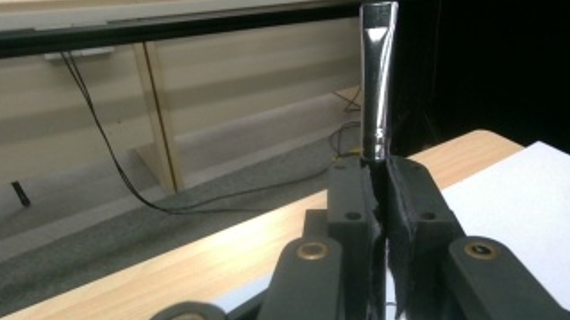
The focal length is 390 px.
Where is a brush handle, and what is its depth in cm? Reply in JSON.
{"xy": [377, 13], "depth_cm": 9.1}
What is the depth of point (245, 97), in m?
1.567
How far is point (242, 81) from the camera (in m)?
1.527
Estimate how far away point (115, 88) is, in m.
1.223
